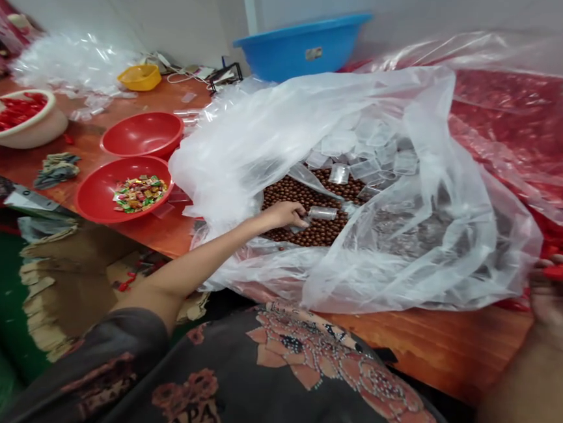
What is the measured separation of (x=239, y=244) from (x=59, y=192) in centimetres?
66.7

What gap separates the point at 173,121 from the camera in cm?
59.0

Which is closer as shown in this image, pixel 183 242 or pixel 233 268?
pixel 233 268

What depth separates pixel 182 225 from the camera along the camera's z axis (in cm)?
48.8

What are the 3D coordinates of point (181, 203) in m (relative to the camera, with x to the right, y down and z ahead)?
(-0.278, -0.027, 0.532)

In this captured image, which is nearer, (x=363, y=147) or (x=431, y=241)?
(x=431, y=241)

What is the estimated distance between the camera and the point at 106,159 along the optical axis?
0.633 metres

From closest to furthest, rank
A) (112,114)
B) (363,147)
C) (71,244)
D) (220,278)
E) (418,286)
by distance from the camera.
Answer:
1. (418,286)
2. (220,278)
3. (363,147)
4. (71,244)
5. (112,114)

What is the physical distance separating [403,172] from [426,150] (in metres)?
0.056

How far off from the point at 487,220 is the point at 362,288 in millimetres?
217

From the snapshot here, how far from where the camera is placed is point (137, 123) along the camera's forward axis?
571 millimetres

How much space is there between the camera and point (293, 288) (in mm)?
389

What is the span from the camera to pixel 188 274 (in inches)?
11.73

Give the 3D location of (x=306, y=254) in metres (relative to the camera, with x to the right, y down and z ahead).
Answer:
(0.041, 0.100, 0.370)

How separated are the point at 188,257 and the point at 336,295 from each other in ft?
0.818

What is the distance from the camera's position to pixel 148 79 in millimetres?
752

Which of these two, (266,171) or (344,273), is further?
(266,171)

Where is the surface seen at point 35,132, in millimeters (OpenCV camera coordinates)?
(-755, -321, 543)

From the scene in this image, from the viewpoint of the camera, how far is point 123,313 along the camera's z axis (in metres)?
0.207

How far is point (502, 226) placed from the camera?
381 mm

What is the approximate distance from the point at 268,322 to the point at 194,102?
92.3 cm

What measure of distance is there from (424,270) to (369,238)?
91 mm

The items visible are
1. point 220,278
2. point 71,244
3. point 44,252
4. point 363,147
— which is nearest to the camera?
point 220,278
